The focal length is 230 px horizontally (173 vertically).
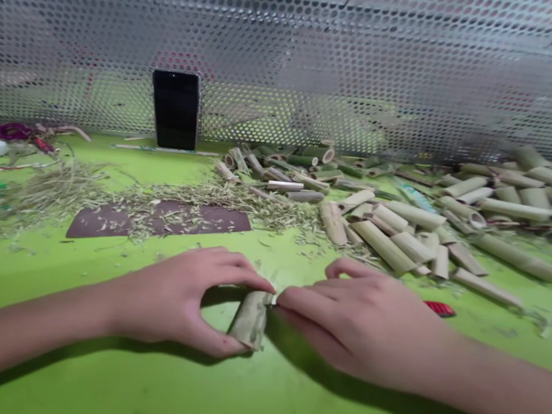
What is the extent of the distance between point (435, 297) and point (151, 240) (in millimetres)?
328

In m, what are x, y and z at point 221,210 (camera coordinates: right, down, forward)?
(-0.078, 0.006, 0.318)

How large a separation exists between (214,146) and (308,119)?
0.627 feet

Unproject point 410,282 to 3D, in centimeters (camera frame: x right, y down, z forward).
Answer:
(14.6, 11.3, 30.2)

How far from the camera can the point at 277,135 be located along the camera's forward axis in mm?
473

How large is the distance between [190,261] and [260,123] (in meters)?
0.38

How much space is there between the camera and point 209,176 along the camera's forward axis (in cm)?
37.5

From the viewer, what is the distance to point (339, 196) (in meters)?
0.41

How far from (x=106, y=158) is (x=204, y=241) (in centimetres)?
27.7

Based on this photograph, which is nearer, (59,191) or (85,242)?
(85,242)

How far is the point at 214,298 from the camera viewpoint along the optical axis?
222 millimetres

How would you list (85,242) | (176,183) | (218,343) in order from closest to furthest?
1. (218,343)
2. (85,242)
3. (176,183)

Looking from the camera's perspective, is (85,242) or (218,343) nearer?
(218,343)

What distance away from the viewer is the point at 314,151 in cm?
45.4

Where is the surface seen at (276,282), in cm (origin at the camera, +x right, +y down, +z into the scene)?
(-0.2, 10.6, 25.4)

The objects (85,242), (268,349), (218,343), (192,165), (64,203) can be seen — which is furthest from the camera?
(192,165)

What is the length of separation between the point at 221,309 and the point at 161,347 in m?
0.06

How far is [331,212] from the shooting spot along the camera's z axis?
33.6 centimetres

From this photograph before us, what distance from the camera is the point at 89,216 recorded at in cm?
25.0

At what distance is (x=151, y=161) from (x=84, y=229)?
0.20 meters

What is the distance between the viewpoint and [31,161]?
0.29 meters

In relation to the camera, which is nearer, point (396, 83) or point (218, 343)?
point (218, 343)

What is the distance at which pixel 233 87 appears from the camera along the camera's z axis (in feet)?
1.24
